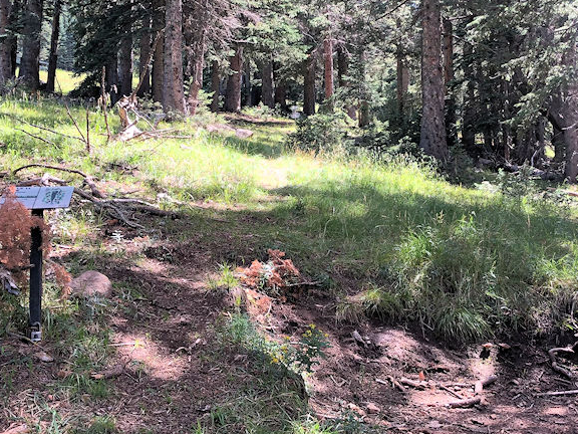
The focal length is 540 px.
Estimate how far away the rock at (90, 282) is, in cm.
417.2
